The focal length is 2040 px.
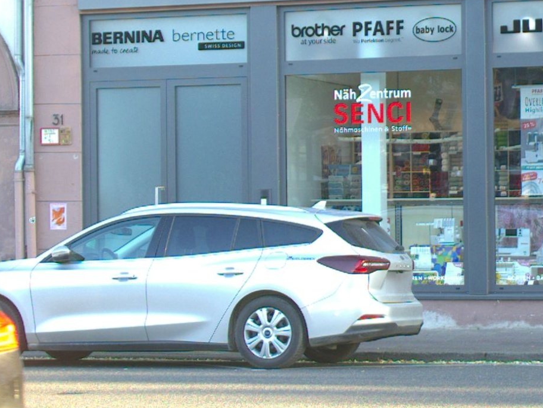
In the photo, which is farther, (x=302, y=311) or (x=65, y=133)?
(x=65, y=133)

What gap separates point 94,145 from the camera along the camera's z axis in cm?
2345

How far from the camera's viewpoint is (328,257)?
17846 mm

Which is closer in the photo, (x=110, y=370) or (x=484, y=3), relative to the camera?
(x=110, y=370)

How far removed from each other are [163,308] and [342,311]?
1.67 metres

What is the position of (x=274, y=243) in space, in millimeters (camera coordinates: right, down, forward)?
(29, 343, 17886)

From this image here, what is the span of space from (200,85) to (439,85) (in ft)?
12.5

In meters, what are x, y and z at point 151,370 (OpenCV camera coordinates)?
(-1.06, 1.46, 18.18)

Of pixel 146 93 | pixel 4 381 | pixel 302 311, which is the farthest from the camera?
pixel 146 93

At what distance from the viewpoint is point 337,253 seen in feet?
58.5

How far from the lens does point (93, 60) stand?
23.5 meters

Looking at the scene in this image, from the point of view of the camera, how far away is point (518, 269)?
71.9ft

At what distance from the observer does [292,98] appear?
22.6 metres

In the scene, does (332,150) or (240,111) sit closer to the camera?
(240,111)

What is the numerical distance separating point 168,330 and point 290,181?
4764 millimetres

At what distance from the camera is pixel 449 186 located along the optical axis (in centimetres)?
2514

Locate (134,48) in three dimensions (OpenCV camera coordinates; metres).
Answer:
(-1.57, -1.77, 23.55)

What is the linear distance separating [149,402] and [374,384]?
7.22 ft

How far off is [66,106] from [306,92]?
9.10ft

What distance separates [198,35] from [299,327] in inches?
247

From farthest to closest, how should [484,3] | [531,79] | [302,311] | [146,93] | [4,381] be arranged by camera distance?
[531,79]
[146,93]
[484,3]
[302,311]
[4,381]

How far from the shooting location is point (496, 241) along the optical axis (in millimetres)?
21735

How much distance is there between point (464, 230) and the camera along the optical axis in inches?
904
